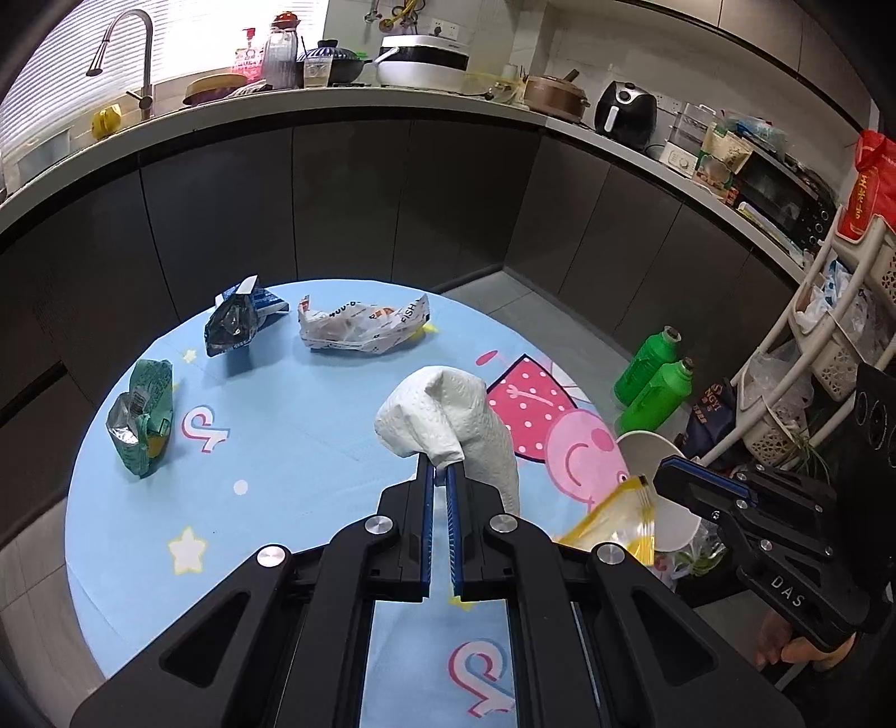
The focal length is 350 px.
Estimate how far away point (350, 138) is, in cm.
66.0
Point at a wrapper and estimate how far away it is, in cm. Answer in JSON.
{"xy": [359, 327], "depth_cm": 33.0}
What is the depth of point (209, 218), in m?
0.55
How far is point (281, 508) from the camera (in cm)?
23.0
